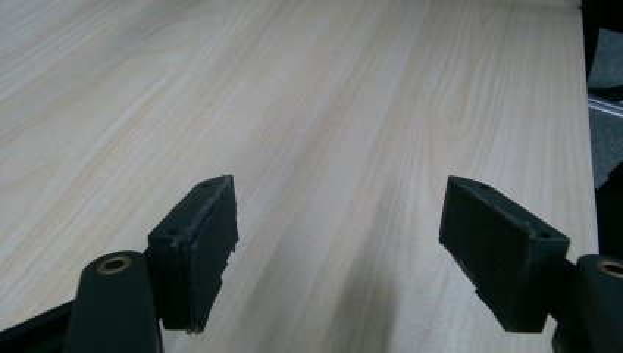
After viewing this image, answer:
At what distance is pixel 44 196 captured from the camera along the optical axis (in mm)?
139

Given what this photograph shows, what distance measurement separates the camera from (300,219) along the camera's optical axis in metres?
0.140

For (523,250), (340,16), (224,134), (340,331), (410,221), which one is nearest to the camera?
(523,250)

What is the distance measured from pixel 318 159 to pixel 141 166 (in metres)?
0.083

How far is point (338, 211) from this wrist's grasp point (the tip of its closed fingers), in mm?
30

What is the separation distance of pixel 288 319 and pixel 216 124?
0.101 meters

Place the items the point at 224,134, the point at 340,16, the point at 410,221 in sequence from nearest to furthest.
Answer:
the point at 410,221, the point at 224,134, the point at 340,16

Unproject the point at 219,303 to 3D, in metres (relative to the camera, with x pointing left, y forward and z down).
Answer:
(0.035, 0.120, 0.048)

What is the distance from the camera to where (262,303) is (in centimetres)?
12.1

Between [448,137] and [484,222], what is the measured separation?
9.9cm

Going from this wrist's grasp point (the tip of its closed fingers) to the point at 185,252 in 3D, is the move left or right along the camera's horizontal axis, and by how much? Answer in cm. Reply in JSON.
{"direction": "left", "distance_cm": 3.6}

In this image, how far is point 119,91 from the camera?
17.4 cm

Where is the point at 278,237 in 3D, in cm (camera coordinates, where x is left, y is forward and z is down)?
(1.4, 13.5, 2.6)

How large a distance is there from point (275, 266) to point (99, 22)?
19.8 centimetres

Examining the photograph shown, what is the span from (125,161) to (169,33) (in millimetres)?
99

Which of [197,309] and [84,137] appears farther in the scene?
[84,137]

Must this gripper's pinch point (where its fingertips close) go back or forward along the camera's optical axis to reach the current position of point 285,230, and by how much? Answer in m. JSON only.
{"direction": "forward", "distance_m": 0.023}

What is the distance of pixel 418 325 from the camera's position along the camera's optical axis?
12.0 cm

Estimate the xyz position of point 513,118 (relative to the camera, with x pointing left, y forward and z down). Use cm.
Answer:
(-11.3, 17.7, -3.3)

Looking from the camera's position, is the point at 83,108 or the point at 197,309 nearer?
the point at 197,309

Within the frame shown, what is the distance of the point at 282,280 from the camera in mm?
126

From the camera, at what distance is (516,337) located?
0.362ft

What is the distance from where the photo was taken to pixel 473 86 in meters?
0.189

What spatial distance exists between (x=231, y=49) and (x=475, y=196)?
16.9 centimetres

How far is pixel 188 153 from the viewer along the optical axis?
15.5 cm

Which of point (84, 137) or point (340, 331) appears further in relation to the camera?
point (84, 137)

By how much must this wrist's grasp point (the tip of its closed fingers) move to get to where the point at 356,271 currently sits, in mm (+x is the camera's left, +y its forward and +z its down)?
(-8, 16, 31)
